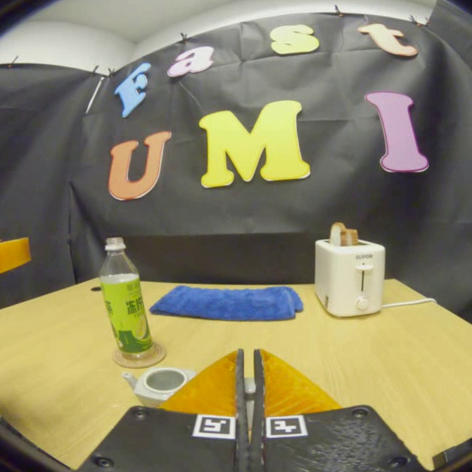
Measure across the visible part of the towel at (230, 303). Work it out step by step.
Actual size ~ 38.3 cm
Opposite edges: (154, 302), (302, 304)
Apparent size = sqrt((302 - 154)**2 + (304 - 302)**2) = 148 px
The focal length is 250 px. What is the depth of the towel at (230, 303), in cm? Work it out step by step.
Depth = focal length * actual size / apparent size = 250 * 38.3 / 148 = 64.7 cm
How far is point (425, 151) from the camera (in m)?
0.53
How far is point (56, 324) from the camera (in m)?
0.45
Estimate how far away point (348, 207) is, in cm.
67.6
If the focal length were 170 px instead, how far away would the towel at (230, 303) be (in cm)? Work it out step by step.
Depth = focal length * actual size / apparent size = 170 * 38.3 / 148 = 44.0 cm
